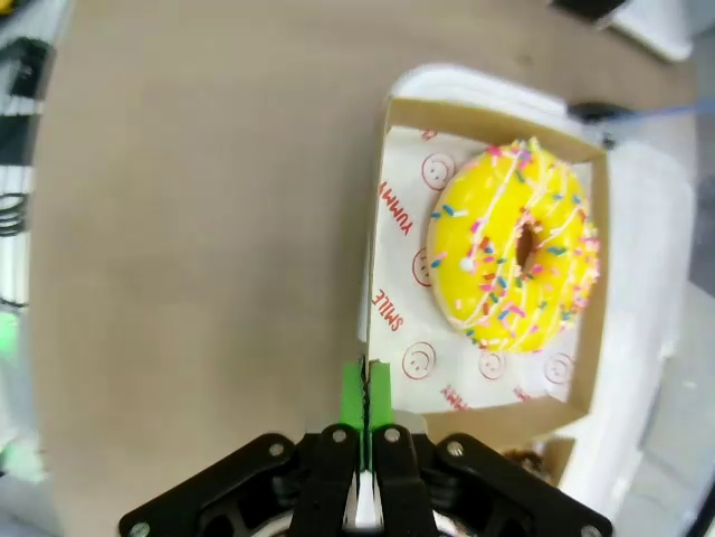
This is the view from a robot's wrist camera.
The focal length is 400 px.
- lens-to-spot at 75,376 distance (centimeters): 24
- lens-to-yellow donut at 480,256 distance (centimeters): 19
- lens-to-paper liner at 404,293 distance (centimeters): 21
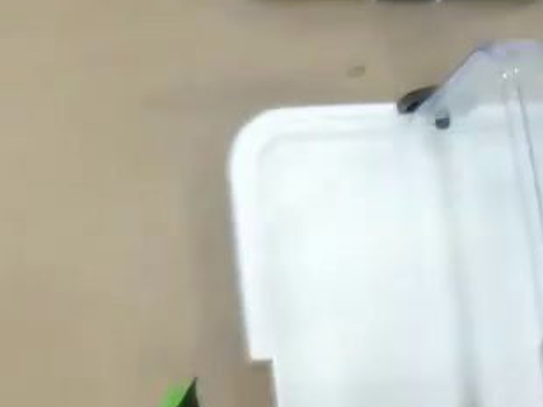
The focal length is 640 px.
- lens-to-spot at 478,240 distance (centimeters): 47
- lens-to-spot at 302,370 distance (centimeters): 44
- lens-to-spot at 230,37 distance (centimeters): 50
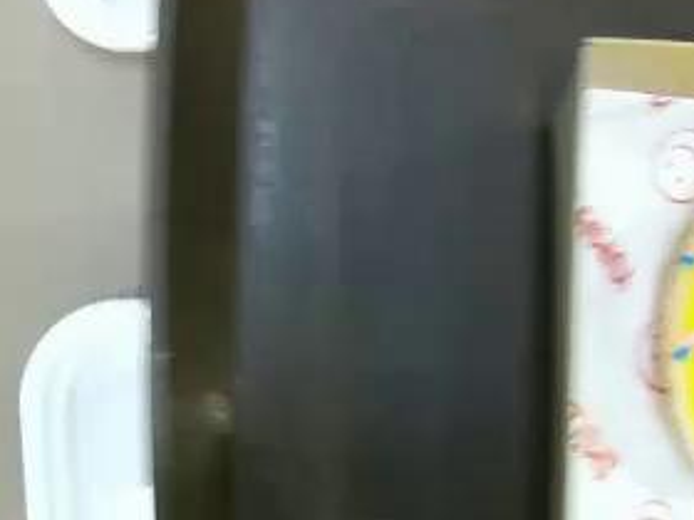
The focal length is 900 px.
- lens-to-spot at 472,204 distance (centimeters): 23
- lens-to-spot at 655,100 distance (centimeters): 23
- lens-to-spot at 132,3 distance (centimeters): 37
